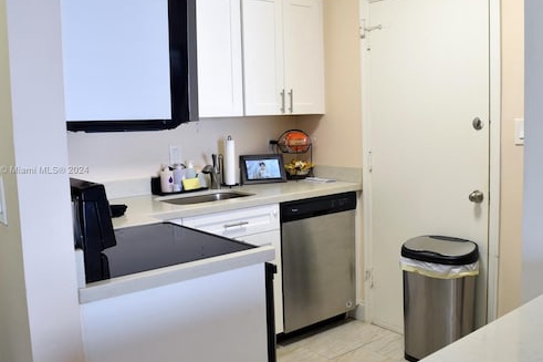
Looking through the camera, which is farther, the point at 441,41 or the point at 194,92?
the point at 441,41

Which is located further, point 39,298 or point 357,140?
point 357,140

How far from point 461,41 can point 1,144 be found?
2.39 meters

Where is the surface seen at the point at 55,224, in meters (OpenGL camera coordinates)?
(-0.56, -0.11, -1.46)

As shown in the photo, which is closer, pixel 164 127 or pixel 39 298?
pixel 39 298

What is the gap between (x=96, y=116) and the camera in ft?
5.23

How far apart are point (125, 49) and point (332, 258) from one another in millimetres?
2255

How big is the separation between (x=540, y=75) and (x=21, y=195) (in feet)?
4.62

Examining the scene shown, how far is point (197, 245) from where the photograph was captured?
2006mm

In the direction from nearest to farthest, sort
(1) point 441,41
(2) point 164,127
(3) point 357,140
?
(2) point 164,127, (1) point 441,41, (3) point 357,140

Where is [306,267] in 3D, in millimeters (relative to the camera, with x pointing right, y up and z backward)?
(220, -533, -3414)

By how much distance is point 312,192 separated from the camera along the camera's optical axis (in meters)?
3.36

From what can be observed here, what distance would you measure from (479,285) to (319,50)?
1.86m

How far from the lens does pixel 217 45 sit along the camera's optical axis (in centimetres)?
334

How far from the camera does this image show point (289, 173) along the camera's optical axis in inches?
156

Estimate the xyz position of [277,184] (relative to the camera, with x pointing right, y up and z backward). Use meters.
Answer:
(0.04, -0.02, -3.77)

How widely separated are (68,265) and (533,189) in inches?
50.8

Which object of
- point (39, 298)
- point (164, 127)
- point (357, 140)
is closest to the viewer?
point (39, 298)

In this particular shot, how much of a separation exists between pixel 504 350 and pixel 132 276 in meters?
1.04

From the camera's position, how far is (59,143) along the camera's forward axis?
1.43 meters

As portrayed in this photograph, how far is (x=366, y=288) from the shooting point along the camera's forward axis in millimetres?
3660

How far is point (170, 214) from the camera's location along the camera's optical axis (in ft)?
9.32

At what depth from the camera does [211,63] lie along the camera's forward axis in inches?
131
